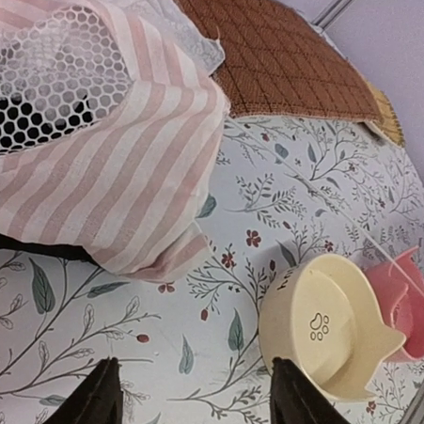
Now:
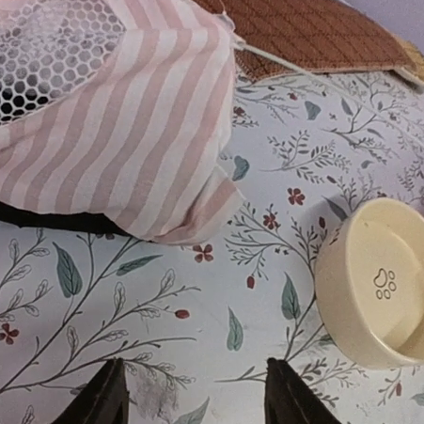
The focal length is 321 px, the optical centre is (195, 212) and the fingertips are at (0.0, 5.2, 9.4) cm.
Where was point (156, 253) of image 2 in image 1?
[124, 280]
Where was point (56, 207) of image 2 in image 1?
[40, 240]
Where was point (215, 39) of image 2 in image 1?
[213, 103]
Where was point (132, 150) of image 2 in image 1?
[118, 196]
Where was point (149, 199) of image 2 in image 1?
[129, 245]
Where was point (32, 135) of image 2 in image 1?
[22, 166]
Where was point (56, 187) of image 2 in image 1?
[43, 222]
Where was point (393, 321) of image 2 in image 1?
[322, 359]
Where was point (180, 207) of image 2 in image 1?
[153, 252]
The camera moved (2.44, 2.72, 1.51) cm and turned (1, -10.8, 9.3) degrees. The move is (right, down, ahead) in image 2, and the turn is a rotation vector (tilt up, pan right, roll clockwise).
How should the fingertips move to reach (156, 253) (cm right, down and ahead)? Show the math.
In image 1: (124, 280)
Lens distortion: small
With the camera's turn undone = (124, 280) rotated by (-1, 10.8, -9.3) degrees = (197, 290)
Disparity in x = 197 − 156 = 41 px
Pixels from centre = 197 − 195 = 2 px
Depth = (focal length × move right − pixels from centre × move ahead) / disparity = (321 × 2.44 − 2 × 1.51) / 41 = (783.24 − 3.02) / 41 = 780.22 / 41 = 19.0 cm
Right of the camera = (x − centre x) × depth / focal length = (156 − 195) × 19.0 / 321 = -2.3 cm
Down from the camera = (y − centre y) × depth / focal length = (253 − 212) × 19.0 / 321 = 2.4 cm
From the fingertips = (right, down, depth) − fingertips = (-2.3, 2.4, 19.0) − (0.0, 5.2, 9.4) = (-2.3, -2.8, 9.6) cm
Between the fingers? no
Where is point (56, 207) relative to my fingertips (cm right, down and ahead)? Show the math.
In image 1: (40, 240)
Lens distortion: large, but it mostly cancels out here
With the camera's turn undone = (40, 240) rotated by (-1, 10.8, -9.3) degrees = (115, 262)
Disparity in x = 115 − 56 = 59 px
Pixels from centre = 115 − 195 = -80 px
Depth = (focal length × move right − pixels from centre × move ahead) / disparity = (321 × 2.44 − (-80) × 1.51) / 59 = (783.24 − (-120.8)) / 59 = 904.04 / 59 = 15.3 cm
Right of the camera ≈ -7.1 cm
Down from the camera ≈ -0.3 cm
From the fingertips = (right, down, depth) − fingertips = (-7.1, -0.3, 15.3) − (0.0, 5.2, 9.4) = (-7.1, -5.5, 5.9) cm
Between the fingers? no
